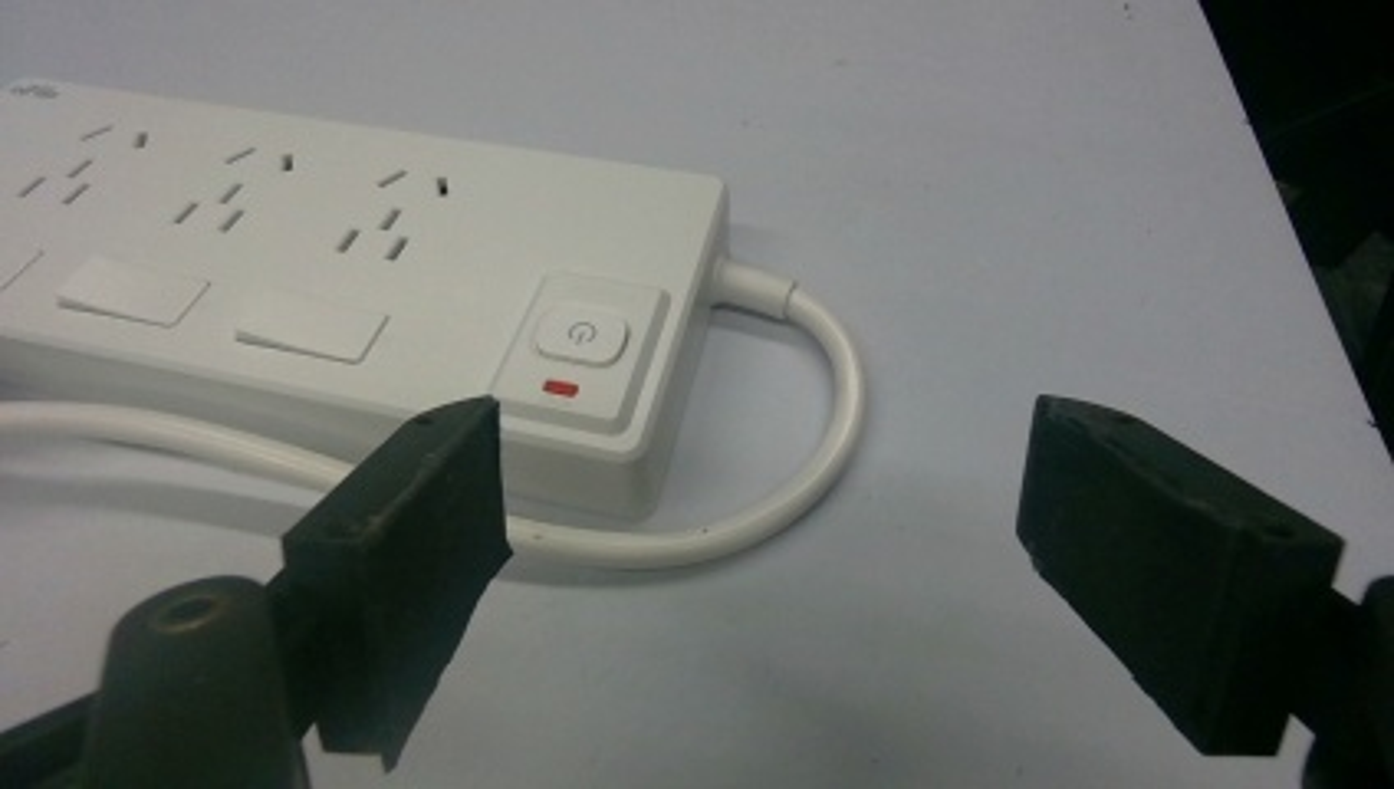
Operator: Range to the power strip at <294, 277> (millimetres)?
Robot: ~160mm
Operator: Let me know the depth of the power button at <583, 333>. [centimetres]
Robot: ~14.7cm
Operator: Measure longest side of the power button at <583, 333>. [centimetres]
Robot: ~1.9cm
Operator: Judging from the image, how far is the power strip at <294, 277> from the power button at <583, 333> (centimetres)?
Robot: ~7.0cm
